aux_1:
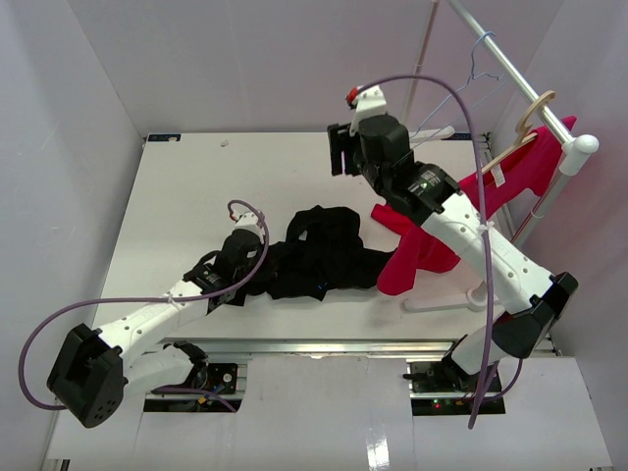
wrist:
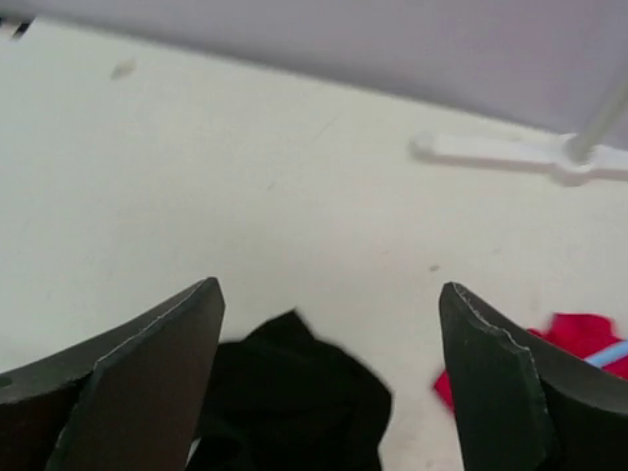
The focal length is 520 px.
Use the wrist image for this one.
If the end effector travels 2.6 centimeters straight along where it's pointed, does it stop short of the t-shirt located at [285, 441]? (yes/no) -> Yes
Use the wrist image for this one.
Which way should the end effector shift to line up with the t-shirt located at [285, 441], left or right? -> Hmm, left.
